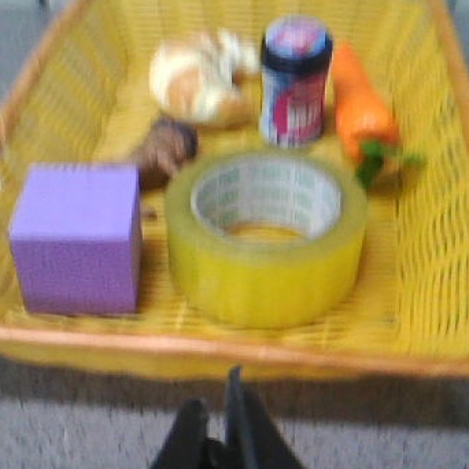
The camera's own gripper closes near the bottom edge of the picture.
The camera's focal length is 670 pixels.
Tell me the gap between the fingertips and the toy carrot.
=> ~36.5 centimetres.
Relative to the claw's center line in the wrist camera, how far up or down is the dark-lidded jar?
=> Up 5.1 centimetres.
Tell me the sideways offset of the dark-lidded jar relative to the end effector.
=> Right 5.2 centimetres.
